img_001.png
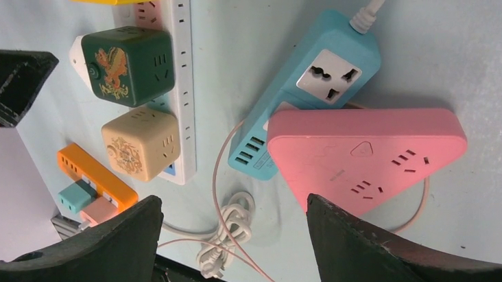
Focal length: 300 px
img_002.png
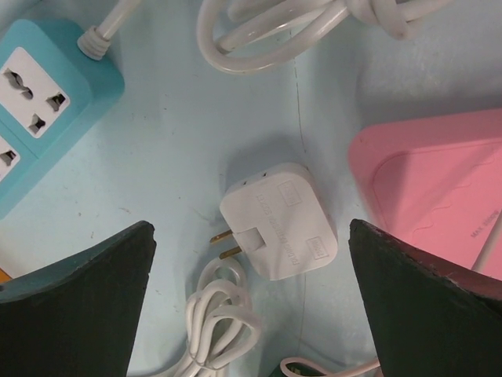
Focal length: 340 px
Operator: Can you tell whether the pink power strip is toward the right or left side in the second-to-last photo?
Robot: right
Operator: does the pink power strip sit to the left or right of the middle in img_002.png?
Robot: right
